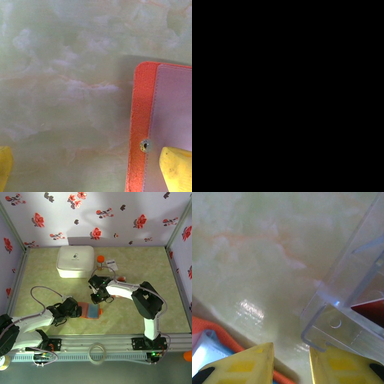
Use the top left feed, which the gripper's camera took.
Q1. Can you tell how far the card holder at (x=180, y=120) is from the camera? Measure in centimetres. Just the number.
A1. 11.2

Q2. Could you tell me how far apart the point at (x=107, y=125) and the card holder at (x=180, y=120) really are? Measure in centimetres. Just the number.
A2. 5.1

Q3. Camera distance of the point at (x=40, y=93)? Measure in centimetres. Just the number.
A3. 9.9

Q4. How far back from the lens is the point at (x=97, y=67)? Measure in centimetres. Just the number.
A4. 10.8

Q5. Distance between the point at (x=136, y=43) and the point at (x=165, y=84) please
Measure in centimetres. Just the number.
A5. 3.6

